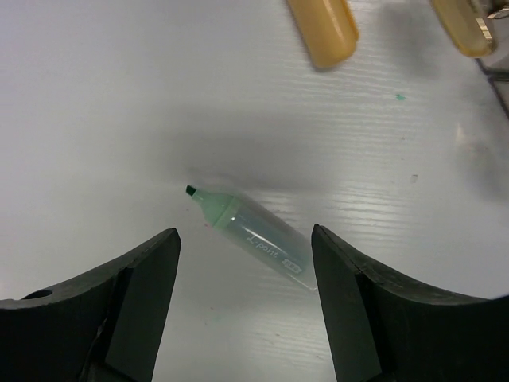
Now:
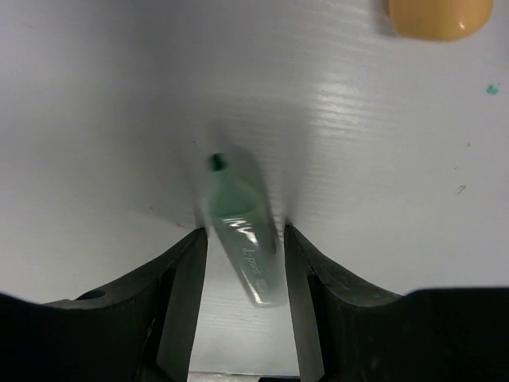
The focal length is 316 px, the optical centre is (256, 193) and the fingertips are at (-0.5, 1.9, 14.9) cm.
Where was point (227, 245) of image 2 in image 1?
[235, 241]
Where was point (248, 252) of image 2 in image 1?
[253, 239]
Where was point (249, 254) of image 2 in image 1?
[255, 241]
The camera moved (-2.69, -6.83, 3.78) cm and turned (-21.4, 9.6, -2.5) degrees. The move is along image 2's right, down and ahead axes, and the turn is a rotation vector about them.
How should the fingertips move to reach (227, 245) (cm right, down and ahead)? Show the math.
Same point in image 1: (235, 241)
Lens distortion: small
Corrected for the turn = (235, 241) rotated by (21.4, -9.6, 2.5) degrees = (180, 119)
Shift in y = 119 - 245 = -126 px
Pixels from centre = 119 - 193 = -74 px
Depth = (focal length * move down - pixels from centre * move ahead) / shift = (316 * (-6.83) - (-74) * 3.78) / (-126) = (-2158.28 - (-279.72)) / (-126) = -1878.56 / (-126) = 14.9 cm
Right of the camera = (x - centre x) * depth / focal length = (227 - 256) * 14.9 / 316 = -1.4 cm
Down from the camera = (y - centre y) * depth / focal length = (245 - 193) * 14.9 / 316 = 2.5 cm
From the fingertips = (right, down, depth) - fingertips = (-1.4, 2.5, 14.9) - (-0.5, 1.9, 14.9) = (-0.9, 0.6, 0.0) cm
Between the fingers? yes
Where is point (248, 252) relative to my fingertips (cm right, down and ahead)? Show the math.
Same point in image 1: (253, 239)
Lens distortion: small
Corrected for the turn = (253, 239) rotated by (21.4, -9.6, 2.5) degrees = (199, 117)
Shift in y = 117 - 252 = -135 px
Pixels from centre = 117 - 193 = -76 px
Depth = (focal length * move down - pixels from centre * move ahead) / shift = (316 * (-6.83) - (-76) * 3.78) / (-135) = (-2158.28 - (-287.28)) / (-135) = -1871 / (-135) = 13.9 cm
Right of the camera = (x - centre x) * depth / focal length = (248 - 256) * 13.9 / 316 = -0.4 cm
Down from the camera = (y - centre y) * depth / focal length = (252 - 193) * 13.9 / 316 = 2.6 cm
From the fingertips = (right, down, depth) - fingertips = (-0.4, 2.6, 13.9) - (-0.5, 1.9, 14.9) = (0.1, 0.7, -1.0) cm
Between the fingers? yes
